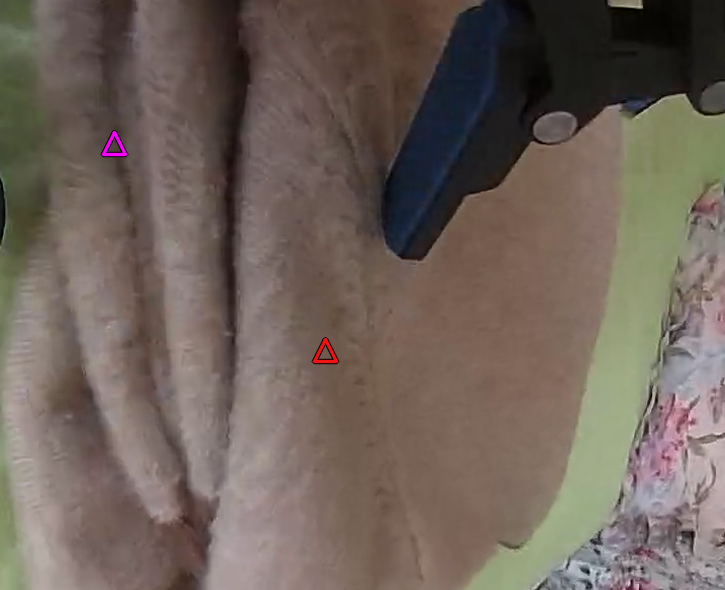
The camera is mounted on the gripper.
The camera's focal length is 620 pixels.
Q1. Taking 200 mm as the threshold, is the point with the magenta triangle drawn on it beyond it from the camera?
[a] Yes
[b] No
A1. [b] No

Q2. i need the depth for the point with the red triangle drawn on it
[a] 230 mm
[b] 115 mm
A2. [b] 115 mm

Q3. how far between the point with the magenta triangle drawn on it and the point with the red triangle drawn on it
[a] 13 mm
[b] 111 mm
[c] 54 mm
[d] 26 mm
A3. [c] 54 mm

